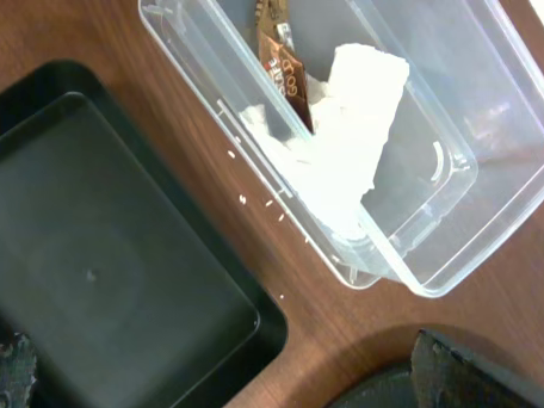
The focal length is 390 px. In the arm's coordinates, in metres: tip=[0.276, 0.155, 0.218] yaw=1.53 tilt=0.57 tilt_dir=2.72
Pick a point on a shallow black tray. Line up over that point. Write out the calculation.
Shallow black tray: pixel (28, 227)
Going straight down, the gripper lands at: (159, 275)
Offset right in the picture ≈ -0.102 m
Offset up in the picture ≈ 0.037 m
Picture right, in the arm's axes = (cos(yaw), sin(yaw)) = (cos(1.53), sin(1.53)) = (0.041, 0.999)
Picture up, in the arm's axes = (-sin(yaw), cos(yaw)) = (-0.999, 0.041)
Move = offset right × picture right + offset up × picture up = -0.102 × (0.041, 0.999) + 0.037 × (-0.999, 0.041) = (-0.041, -0.100) m
Goal = tip + move = (0.276, 0.155) + (-0.041, -0.100) = (0.235, 0.055) m
Length of the move = √((-0.041)² + (-0.100)²) = 0.108 m
Lined up to begin with (within 0.02 m)? 0.108 ≥ 0.02, so no
